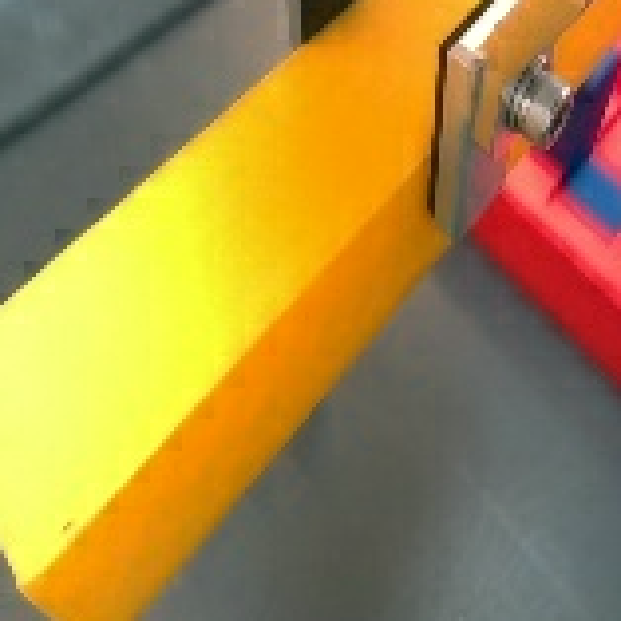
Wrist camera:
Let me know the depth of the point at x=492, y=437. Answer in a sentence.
The depth is 0.349 m.

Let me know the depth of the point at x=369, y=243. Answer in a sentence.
The depth is 0.127 m.

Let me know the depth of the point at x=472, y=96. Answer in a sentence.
The depth is 0.110 m.

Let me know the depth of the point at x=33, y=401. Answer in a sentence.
The depth is 0.108 m.

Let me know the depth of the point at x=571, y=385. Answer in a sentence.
The depth is 0.357 m.

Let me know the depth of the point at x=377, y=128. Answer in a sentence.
The depth is 0.131 m.

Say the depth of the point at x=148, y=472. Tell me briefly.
0.105 m.

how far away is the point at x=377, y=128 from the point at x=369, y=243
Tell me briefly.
About 0.019 m apart.

